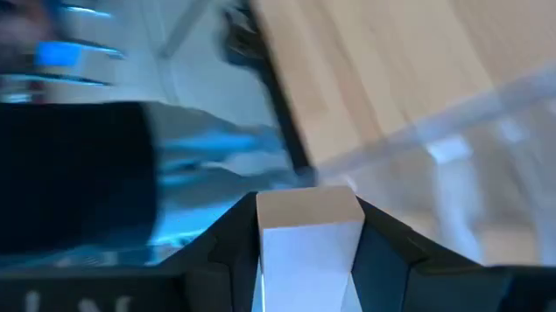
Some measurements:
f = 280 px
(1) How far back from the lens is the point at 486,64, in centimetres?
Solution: I'd estimate 20.4 centimetres.
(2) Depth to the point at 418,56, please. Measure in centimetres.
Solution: Looks like 24.2 centimetres.
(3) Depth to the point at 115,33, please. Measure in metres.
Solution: It's roughly 2.360 metres from the lens.
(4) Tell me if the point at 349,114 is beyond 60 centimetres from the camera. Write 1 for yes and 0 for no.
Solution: 0
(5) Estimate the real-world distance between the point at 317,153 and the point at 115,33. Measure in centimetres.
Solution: I'd say 270.2 centimetres.
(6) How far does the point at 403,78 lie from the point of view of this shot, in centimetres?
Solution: I'd say 25.2 centimetres.
